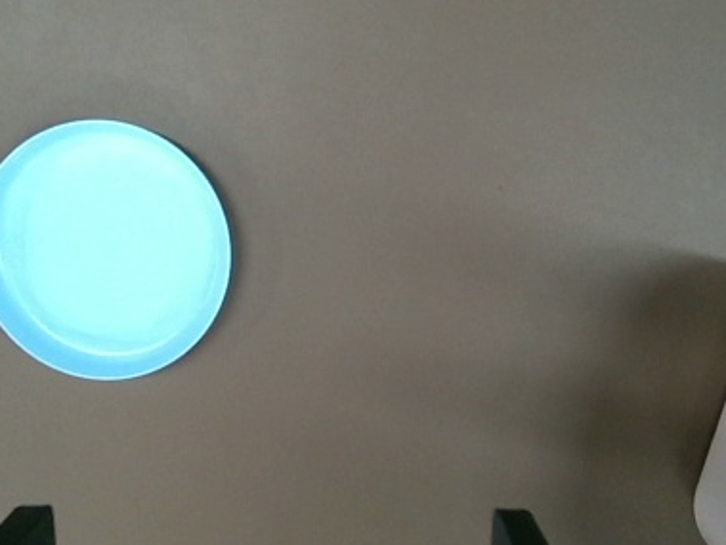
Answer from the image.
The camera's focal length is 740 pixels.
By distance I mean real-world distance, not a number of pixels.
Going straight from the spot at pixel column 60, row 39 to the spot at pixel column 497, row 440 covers 16.9 inches.
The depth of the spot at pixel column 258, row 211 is 20.8 inches.
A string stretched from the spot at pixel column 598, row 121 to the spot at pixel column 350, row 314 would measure 8.7 inches.
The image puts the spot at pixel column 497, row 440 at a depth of 22.1 inches.
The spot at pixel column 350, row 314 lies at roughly 21.4 inches from the camera.
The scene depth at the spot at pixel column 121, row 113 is 20.3 inches.
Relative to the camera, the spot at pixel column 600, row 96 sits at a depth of 20.6 inches.
